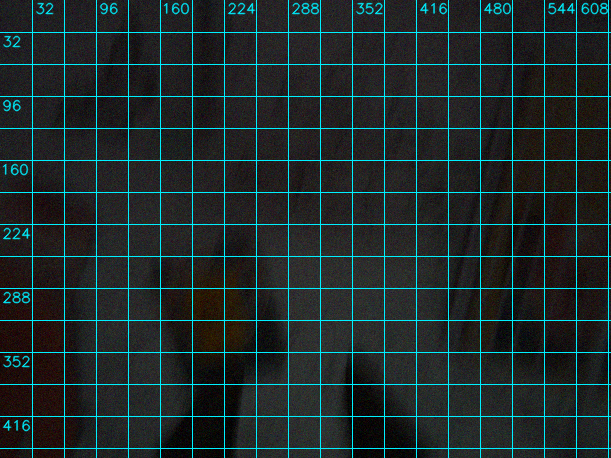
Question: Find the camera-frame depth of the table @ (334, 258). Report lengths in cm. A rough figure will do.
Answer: 18 centimetres

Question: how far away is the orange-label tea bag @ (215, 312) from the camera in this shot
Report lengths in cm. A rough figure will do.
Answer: 18 centimetres

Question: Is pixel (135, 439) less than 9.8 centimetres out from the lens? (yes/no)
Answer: no

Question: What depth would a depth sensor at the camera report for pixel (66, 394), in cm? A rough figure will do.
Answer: 17 centimetres

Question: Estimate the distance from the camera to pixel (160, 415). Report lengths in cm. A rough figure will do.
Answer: 18 centimetres

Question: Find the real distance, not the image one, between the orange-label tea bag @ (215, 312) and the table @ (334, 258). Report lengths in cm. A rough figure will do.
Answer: 9 centimetres

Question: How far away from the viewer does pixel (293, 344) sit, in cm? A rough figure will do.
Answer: 18 centimetres

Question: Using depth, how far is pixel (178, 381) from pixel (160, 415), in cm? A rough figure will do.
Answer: 3 centimetres

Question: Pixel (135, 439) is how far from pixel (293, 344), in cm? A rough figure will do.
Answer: 13 centimetres

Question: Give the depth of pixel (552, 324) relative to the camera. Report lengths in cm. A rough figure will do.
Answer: 17 centimetres

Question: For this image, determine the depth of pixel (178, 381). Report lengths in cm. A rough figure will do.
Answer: 18 centimetres

